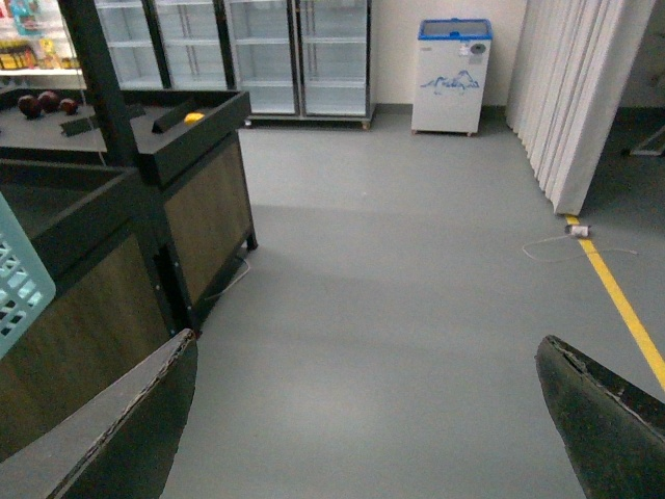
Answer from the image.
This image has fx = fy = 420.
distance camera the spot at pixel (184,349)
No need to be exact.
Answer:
About 9 centimetres
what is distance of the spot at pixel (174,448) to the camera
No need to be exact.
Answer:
About 9 centimetres
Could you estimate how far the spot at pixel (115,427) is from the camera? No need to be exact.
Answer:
About 7 centimetres
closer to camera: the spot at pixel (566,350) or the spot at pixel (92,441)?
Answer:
The spot at pixel (92,441)
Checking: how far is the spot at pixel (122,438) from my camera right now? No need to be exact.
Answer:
About 7 centimetres
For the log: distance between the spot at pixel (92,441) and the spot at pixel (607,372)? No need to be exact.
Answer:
About 10 centimetres
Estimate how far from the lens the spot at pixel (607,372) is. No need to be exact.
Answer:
About 8 centimetres
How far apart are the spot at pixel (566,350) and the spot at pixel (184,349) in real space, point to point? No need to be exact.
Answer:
About 8 centimetres
